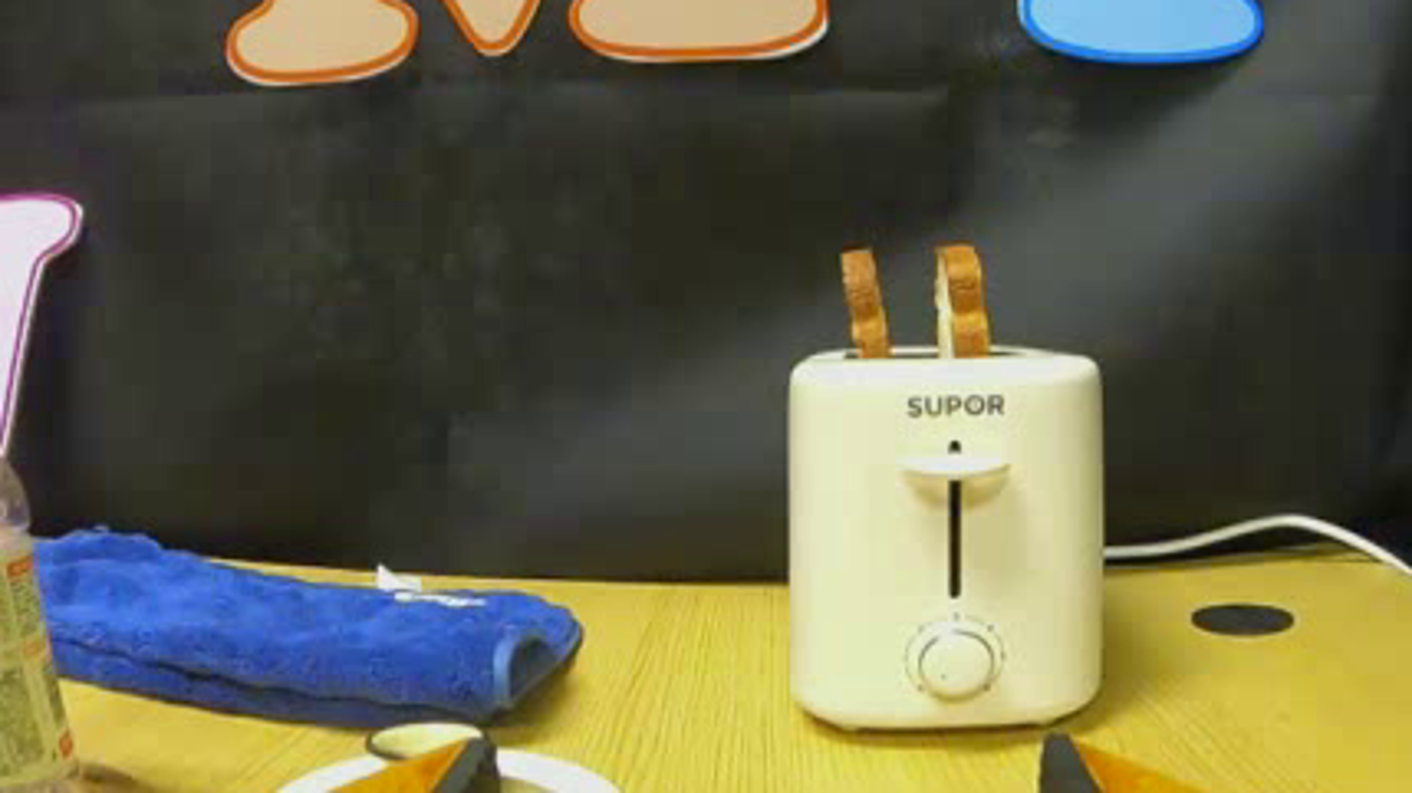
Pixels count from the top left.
> Determine whether the white toaster is narrower than 4 in. Yes or no?
No
> Quick one: depth of the white toaster? Round it.
Roughly 16 in
